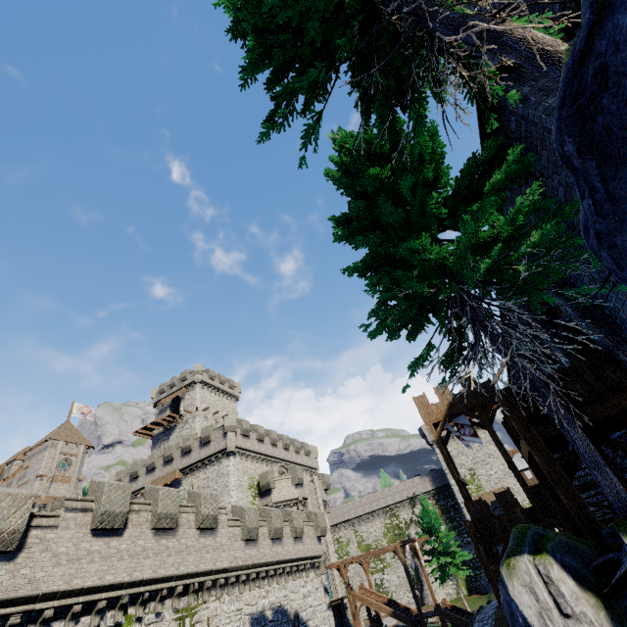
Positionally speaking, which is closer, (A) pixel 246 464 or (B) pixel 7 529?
(B) pixel 7 529

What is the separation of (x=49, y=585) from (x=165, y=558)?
16.9ft

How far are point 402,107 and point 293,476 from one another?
3809 cm

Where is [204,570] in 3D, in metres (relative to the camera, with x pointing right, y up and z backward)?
(-5.95, -14.00, -17.06)

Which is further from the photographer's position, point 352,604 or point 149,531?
point 352,604

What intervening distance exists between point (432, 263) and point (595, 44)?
532 cm

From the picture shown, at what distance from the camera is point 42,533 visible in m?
12.2

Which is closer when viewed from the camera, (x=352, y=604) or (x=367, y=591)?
(x=352, y=604)

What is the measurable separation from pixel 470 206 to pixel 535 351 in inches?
383

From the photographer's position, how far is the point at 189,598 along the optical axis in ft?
52.9

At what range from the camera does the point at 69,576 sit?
40.1ft

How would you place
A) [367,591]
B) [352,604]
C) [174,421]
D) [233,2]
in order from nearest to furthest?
1. [233,2]
2. [352,604]
3. [367,591]
4. [174,421]

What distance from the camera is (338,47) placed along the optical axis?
20.8 feet

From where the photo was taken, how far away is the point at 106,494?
14297 millimetres

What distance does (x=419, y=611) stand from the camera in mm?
26484

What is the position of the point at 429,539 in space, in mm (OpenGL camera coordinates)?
(12255, -23838, -33094)

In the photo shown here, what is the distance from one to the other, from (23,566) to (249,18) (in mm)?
17687

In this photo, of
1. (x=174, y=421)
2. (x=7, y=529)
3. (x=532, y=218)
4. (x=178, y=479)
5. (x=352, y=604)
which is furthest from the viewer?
(x=174, y=421)

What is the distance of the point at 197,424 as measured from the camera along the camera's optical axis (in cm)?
4778

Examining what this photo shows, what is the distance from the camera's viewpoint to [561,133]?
232 cm

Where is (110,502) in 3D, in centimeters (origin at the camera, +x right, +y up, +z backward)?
(-926, -859, -1428)

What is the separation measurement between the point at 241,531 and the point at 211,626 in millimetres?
4756

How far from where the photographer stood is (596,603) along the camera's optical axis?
14.6ft
